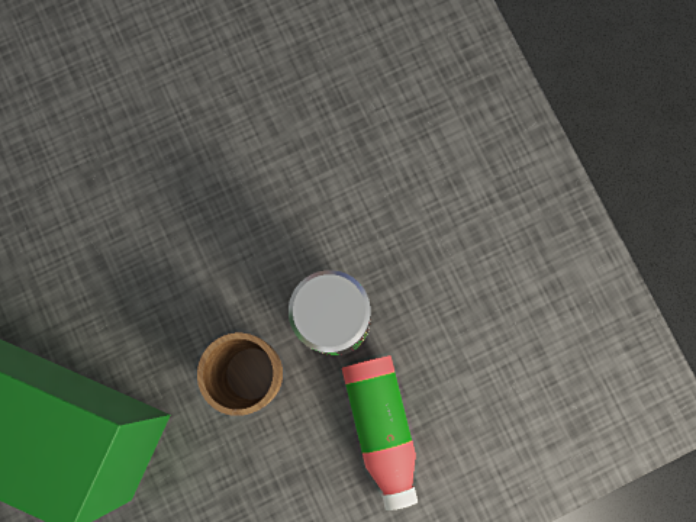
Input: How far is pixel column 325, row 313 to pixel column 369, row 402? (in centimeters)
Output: 11.1
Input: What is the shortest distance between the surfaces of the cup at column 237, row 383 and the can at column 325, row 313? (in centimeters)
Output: 2.5
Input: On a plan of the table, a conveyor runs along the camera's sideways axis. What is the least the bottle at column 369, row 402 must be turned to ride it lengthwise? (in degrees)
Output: 76
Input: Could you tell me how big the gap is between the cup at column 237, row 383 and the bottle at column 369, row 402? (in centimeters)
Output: 5.3
